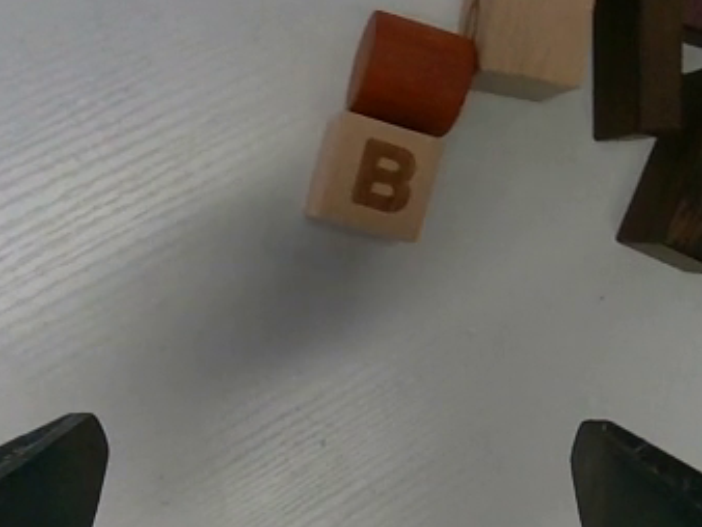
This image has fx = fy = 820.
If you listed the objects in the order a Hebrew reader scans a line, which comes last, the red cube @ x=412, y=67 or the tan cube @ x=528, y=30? The red cube
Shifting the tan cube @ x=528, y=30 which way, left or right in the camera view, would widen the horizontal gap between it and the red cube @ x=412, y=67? Right
